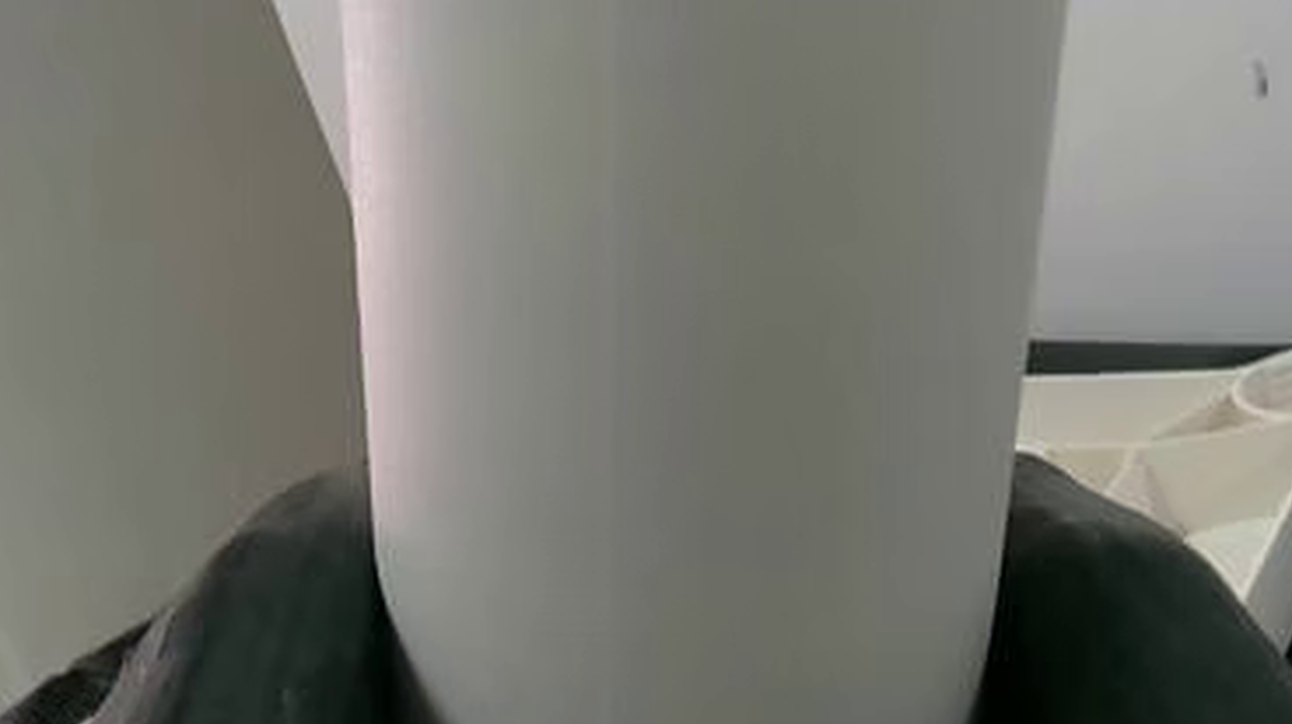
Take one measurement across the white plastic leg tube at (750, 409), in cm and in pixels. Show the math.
True size ≈ 3.2 cm
Edges: (369, 409), (1013, 409)
Size in the image = 1013 - 369 = 644 px
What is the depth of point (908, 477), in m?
0.066
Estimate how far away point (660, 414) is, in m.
0.063
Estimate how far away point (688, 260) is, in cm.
6.1
